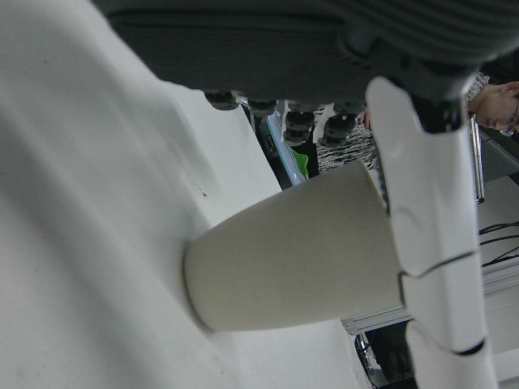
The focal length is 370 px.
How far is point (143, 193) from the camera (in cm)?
18.8
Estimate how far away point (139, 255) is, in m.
0.166
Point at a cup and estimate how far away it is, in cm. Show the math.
Location: (300, 251)
Endpoints: (267, 199), (312, 322)
Size in the image = √((312 - 267)² + (322 - 199)²) = 131 px
True size ≈ 6.3 cm
Depth = focal length · true size / size in the image = 370 · 6.3 / 131 = 17.8 cm
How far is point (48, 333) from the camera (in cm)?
10.8
